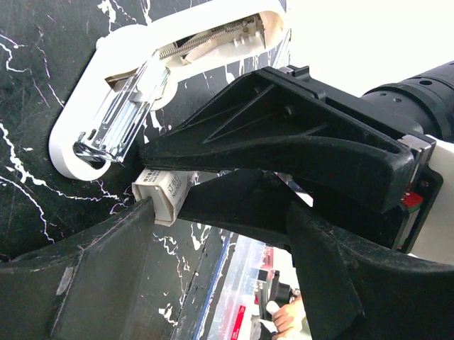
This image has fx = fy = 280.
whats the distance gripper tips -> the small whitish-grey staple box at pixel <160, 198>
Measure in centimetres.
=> 3.1
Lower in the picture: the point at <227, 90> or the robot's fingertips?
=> The robot's fingertips
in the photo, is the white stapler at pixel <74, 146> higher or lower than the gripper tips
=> Higher
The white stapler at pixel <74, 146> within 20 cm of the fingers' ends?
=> Yes
